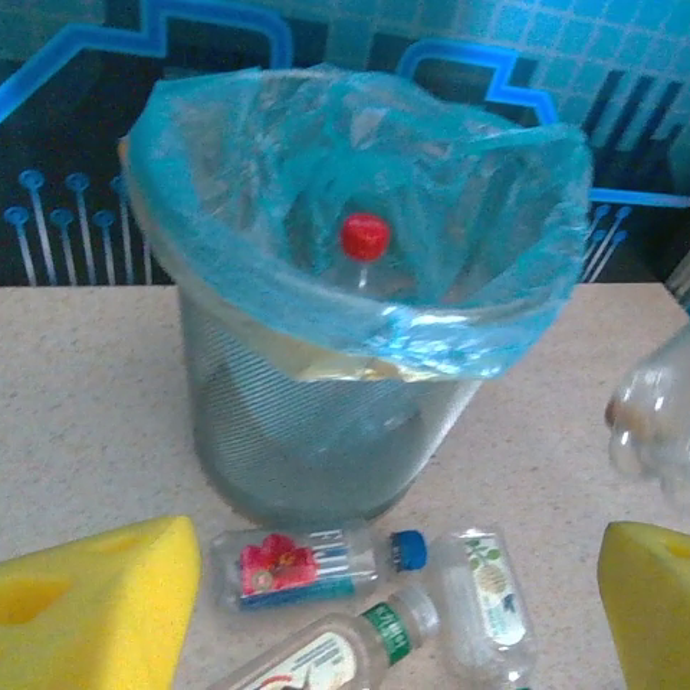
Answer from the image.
**If the gripper fingers can only open to 3.4 cm, is the blue-capped bottle at <263, 568> narrow enough to fit between them? True or false?**
False

**one word, left or right: which side of the blue cap at <410, 549> is the blue-capped bottle at <263, 568> on in the picture?**
left

**Horizontal direction for moving the blue-capped bottle at <263, 568> to the white-labelled bottle at <486, 633>? (left/right)**
right

